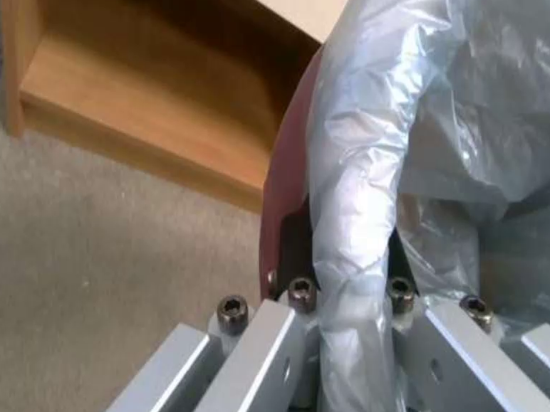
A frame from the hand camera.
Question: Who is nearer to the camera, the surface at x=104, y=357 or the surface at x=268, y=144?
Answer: the surface at x=104, y=357

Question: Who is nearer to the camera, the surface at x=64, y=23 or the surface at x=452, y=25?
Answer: the surface at x=452, y=25

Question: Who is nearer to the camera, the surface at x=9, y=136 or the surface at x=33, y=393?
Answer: the surface at x=33, y=393

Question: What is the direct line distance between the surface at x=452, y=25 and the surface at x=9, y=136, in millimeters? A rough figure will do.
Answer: about 518 mm

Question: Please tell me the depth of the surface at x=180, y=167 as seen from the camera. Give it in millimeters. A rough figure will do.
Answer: about 518 mm

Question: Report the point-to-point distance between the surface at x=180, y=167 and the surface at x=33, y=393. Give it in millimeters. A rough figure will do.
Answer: about 262 mm

